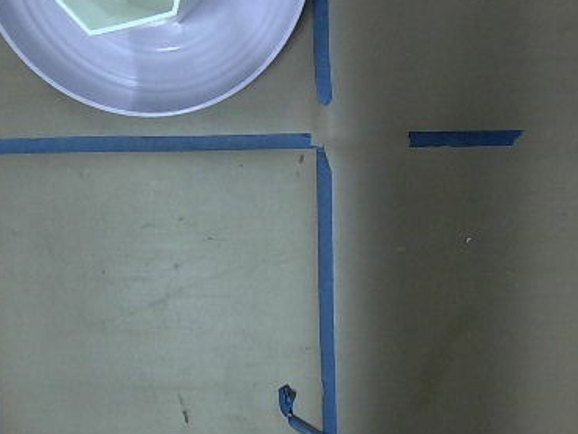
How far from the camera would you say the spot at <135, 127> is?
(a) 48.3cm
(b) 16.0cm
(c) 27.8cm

(a) 48.3cm

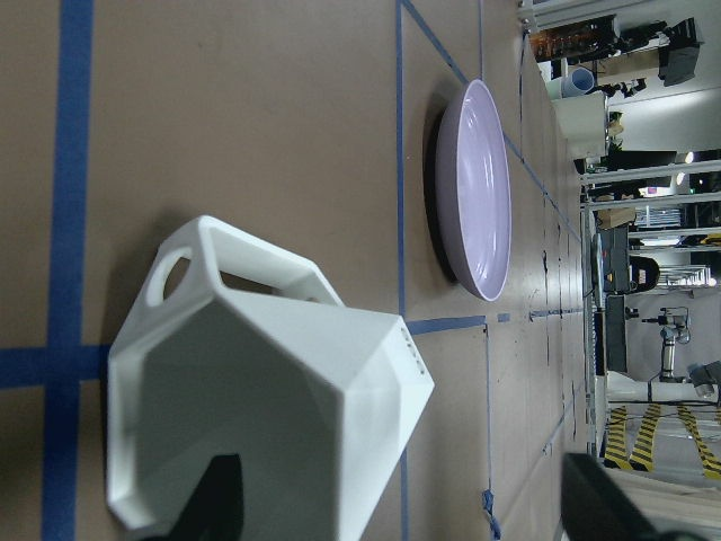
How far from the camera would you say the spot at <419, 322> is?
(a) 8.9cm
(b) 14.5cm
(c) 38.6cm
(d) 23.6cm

(c) 38.6cm

